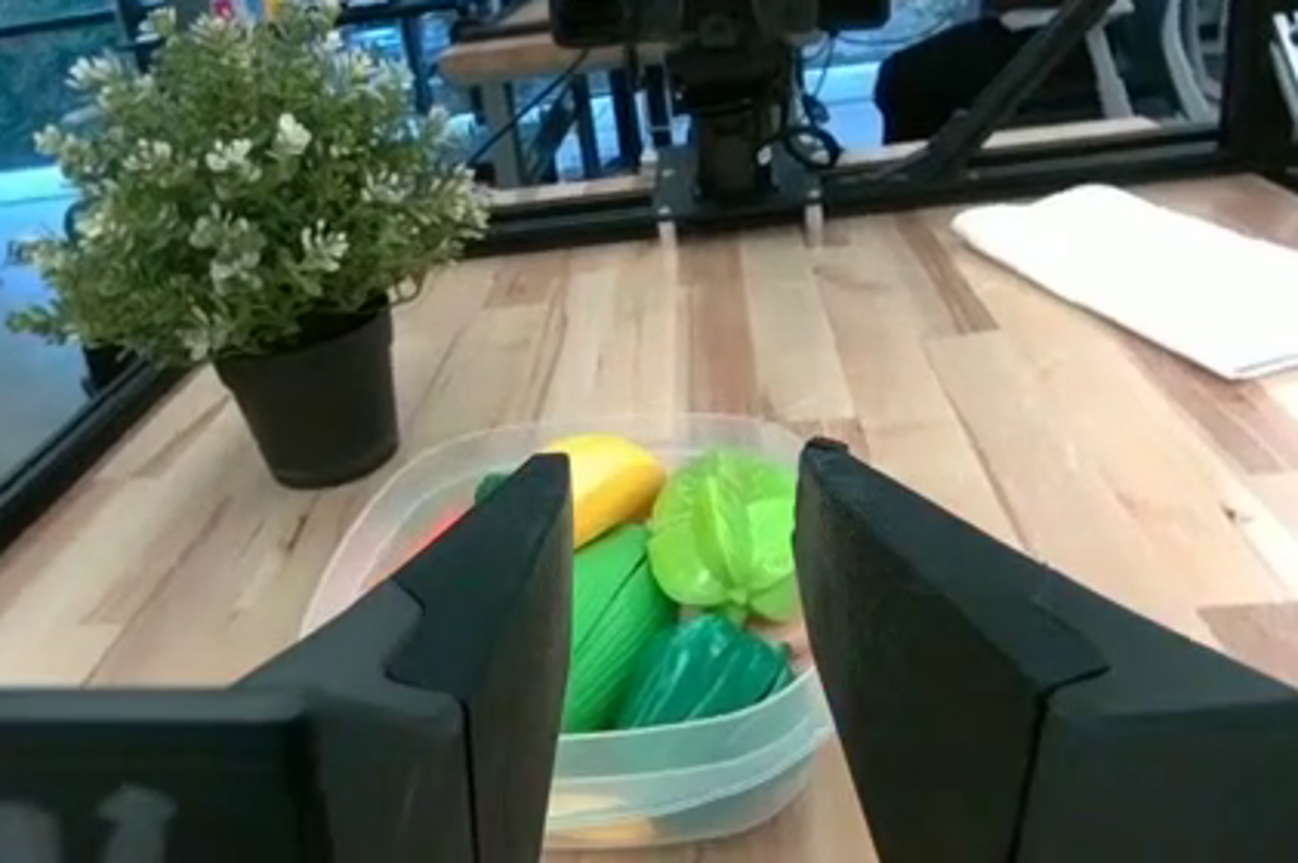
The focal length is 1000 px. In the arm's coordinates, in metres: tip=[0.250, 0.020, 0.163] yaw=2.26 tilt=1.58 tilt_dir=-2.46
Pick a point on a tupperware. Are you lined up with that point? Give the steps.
Tupperware: at (679, 784)
Going straight down, the gripper lands: below the picture
Offset right in the picture ≈ -0.005 m
Offset up in the picture ≈ 0.093 m
Picture right, in the arm's axes = (cos(yaw), sin(yaw)) = (cos(2.26), sin(2.26)) = (-0.636, 0.772)
Picture up, in the arm's axes = (-sin(yaw), cos(yaw)) = (-0.772, -0.636)
Move = offset right × picture right + offset up × picture up = -0.005 × (-0.636, 0.772) + 0.093 × (-0.772, -0.636) = (-0.069, -0.063) m
Target = tip + move = (0.250, 0.020) + (-0.069, -0.063) = (0.181, -0.043) m
Length of the move = √((-0.069)² + (-0.063)²) = 0.093 m
Lined up (within 0.02 m)? 0.093 ≥ 0.02, so no
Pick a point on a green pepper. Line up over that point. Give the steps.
Green pepper: at (713, 667)
Going straight down, the gripper lands: below the picture
Offset right in the picture ≈ 0.008 m
Offset up in the picture ≈ 0.124 m
Picture right, in the arm's axes = (cos(yaw), sin(yaw)) = (cos(2.26), sin(2.26)) = (-0.636, 0.772)
Picture up, in the arm's axes = (-sin(yaw), cos(yaw)) = (-0.772, -0.636)
Move = offset right × picture right + offset up × picture up = 0.008 × (-0.636, 0.772) + 0.124 × (-0.772, -0.636) = (-0.101, -0.073) m
Target = tip + move = (0.250, 0.020) + (-0.101, -0.073) = (0.149, -0.053) m
Length of the move = √((-0.101)² + (-0.073)²) = 0.125 m
Lined up already (within 0.02 m)? 0.125 ≥ 0.02, so no
